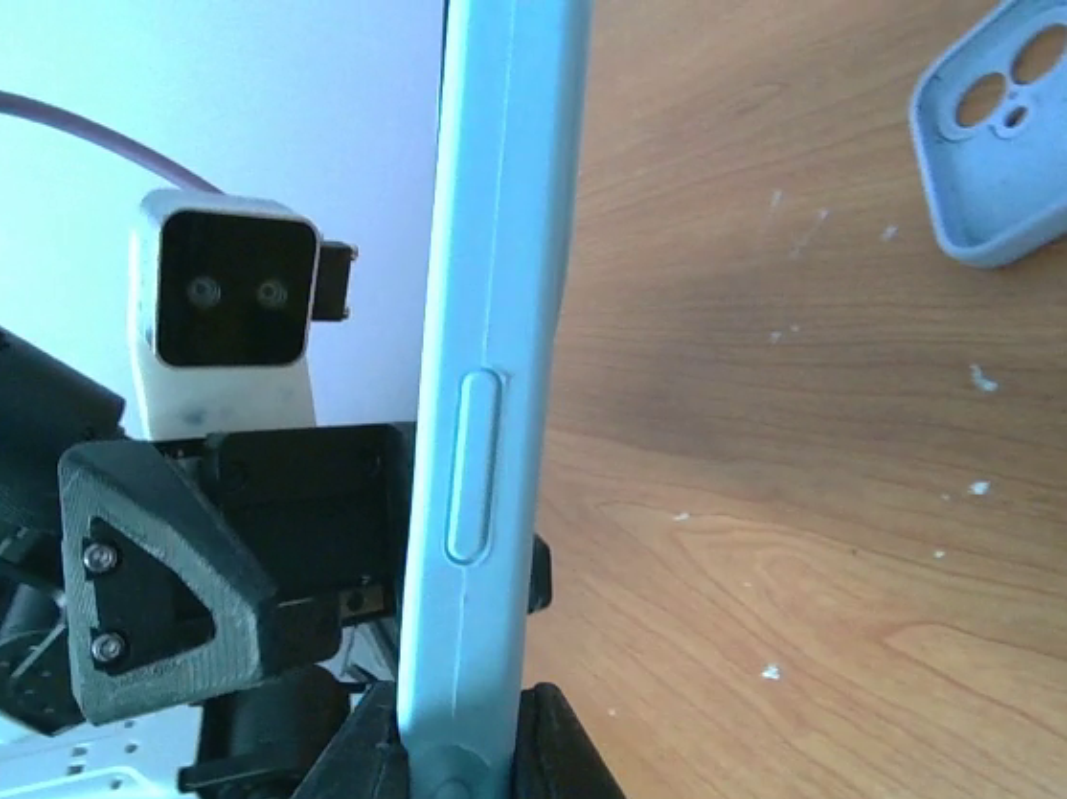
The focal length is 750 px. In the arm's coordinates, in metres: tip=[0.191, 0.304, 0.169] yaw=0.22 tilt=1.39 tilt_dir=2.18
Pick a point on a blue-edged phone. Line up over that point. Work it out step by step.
Blue-edged phone: at (516, 52)
Spot straight below the gripper: right of the picture
Offset right in the picture ~ 0.063 m (as if seen from straight overhead; perspective puts the point's pixel left of the landing spot)
Offset up in the picture ~ 0.033 m
Picture right, in the arm's axes = (cos(yaw), sin(yaw)) = (cos(0.22), sin(0.22)) = (0.976, 0.218)
Picture up, in the arm's axes = (-sin(yaw), cos(yaw)) = (-0.218, 0.976)
Move = offset right * picture right + offset up * picture up = 0.063 * (0.976, 0.218) + 0.033 * (-0.218, 0.976) = (0.054, 0.046) m
New position = tip + move = (0.191, 0.304) + (0.054, 0.046) = (0.245, 0.350) m
Length of the move = sqrt(0.054**2 + 0.046**2) = 0.071 m
Lined up already (within 0.02 m)? 0.071 >= 0.02, so no
